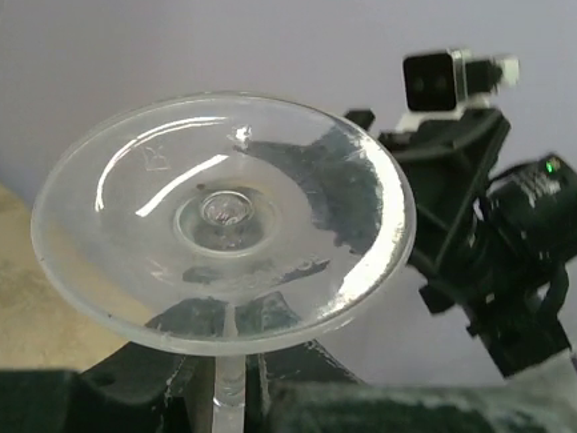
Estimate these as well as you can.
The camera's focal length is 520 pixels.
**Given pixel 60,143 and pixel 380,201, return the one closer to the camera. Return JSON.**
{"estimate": "pixel 380,201"}

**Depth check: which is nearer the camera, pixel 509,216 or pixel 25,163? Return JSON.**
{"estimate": "pixel 509,216"}

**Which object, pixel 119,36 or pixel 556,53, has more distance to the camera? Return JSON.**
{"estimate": "pixel 119,36"}

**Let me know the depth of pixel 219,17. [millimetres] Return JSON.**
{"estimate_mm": 721}

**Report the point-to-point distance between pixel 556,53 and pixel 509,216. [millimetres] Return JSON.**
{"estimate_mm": 404}

